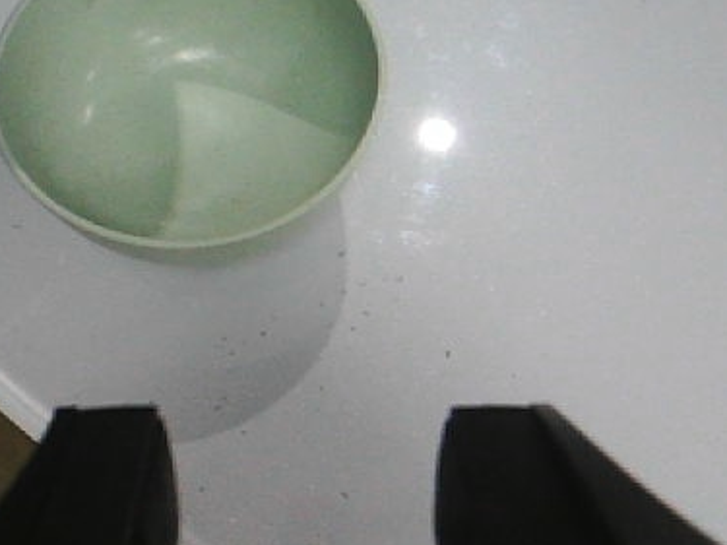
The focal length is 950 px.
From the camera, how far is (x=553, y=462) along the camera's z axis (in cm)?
10.4

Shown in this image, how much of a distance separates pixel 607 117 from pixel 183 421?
0.206m

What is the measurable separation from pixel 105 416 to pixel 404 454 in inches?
9.06

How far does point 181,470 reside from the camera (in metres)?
0.323

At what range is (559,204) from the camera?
0.374 meters

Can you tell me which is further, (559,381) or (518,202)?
(518,202)

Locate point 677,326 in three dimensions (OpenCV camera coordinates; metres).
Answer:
(0.112, 0.019, 0.357)

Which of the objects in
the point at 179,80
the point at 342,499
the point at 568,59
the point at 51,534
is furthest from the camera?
the point at 568,59

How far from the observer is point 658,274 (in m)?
0.365

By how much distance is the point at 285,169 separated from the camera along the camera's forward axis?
357mm

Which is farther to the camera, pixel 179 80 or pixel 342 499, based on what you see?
pixel 179 80

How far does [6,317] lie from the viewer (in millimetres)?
340

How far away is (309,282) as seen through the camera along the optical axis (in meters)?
0.353

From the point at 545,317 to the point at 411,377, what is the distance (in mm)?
55

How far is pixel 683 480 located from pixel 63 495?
279 mm

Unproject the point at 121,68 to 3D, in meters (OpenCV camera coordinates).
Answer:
(-0.093, -0.078, 0.358)

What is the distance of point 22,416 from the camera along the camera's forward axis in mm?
327

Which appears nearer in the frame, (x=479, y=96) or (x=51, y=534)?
(x=51, y=534)

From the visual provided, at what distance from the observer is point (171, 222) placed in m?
0.348

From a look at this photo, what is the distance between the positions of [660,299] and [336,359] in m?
0.121

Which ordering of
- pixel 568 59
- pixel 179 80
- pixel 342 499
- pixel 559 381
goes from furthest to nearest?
1. pixel 568 59
2. pixel 179 80
3. pixel 559 381
4. pixel 342 499

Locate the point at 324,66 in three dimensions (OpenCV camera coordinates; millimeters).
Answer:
(-14, -76, 351)

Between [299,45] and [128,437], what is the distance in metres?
0.274
